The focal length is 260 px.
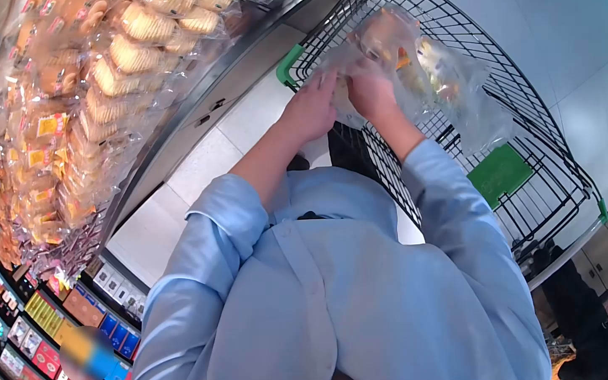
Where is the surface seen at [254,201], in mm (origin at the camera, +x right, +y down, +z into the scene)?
(-62, 13, 321)

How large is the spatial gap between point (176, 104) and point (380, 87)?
49.1cm

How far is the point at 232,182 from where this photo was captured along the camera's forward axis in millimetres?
323

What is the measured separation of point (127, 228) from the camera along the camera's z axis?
71.65 inches

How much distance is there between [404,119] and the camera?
0.43 metres

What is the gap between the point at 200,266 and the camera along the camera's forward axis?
247 millimetres

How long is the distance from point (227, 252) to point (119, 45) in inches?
12.09

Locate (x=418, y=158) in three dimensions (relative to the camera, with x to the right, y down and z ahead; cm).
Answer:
(18.7, -5.3, 39.4)

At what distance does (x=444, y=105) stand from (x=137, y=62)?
692mm

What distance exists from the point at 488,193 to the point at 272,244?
26.90 inches

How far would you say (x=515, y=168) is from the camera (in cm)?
58.2

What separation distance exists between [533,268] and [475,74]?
6.407 ft

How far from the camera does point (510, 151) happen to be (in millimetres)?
611

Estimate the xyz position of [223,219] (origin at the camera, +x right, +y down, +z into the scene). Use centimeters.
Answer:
(-9.2, 3.3, 28.5)

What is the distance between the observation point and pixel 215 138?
1.42 m

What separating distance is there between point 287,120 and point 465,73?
514mm

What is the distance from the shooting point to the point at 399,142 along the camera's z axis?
426 millimetres

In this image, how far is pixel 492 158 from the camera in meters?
0.66
